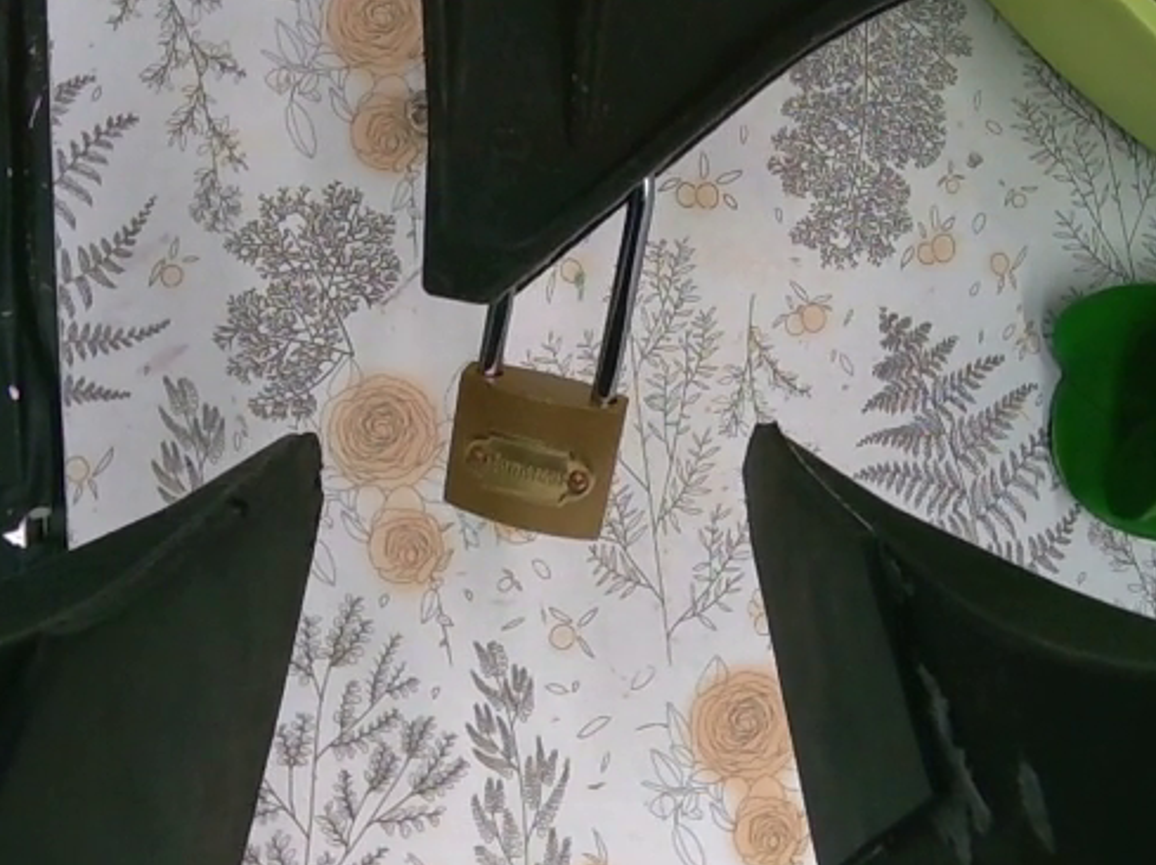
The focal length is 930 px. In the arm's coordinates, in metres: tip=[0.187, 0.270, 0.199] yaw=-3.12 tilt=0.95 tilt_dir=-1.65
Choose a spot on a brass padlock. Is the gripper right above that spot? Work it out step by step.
Brass padlock: at (533, 454)
Going straight down, the gripper lands at: (524, 449)
Gap right in the picture ≈ 0.002 m
Gap up in the picture ≈ -0.001 m
Picture right, in the arm's axes = (cos(yaw), sin(yaw)) = (cos(-3.12), sin(-3.12)) = (-1.000, -0.022)
Picture up, in the arm's axes = (-sin(yaw), cos(yaw)) = (0.022, -1.000)
Move = gap right * picture right + gap up * picture up = 0.002 * (-1.000, -0.022) + (-0.001) * (0.022, -1.000) = (-0.002, 0.001) m
New position = tip + move = (0.187, 0.270) + (-0.002, 0.001) = (0.185, 0.271) m
Length of the move = sqrt((-0.002)^2 + 0.001^2) = 0.002 m
Lined up (within 0.02 m)? 0.002 < 0.02, so yes
